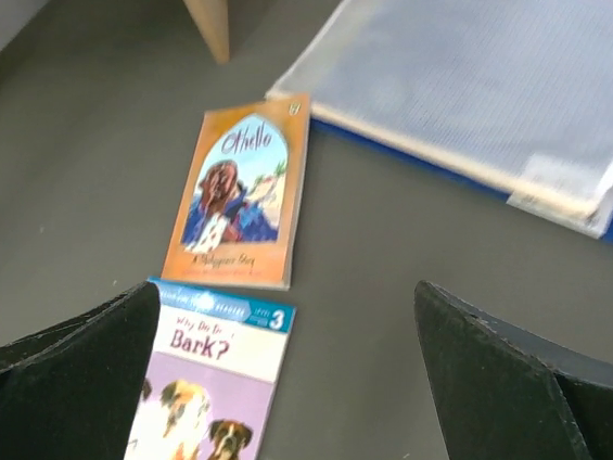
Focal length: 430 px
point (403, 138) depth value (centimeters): 40
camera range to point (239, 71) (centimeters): 50
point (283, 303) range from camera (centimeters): 37
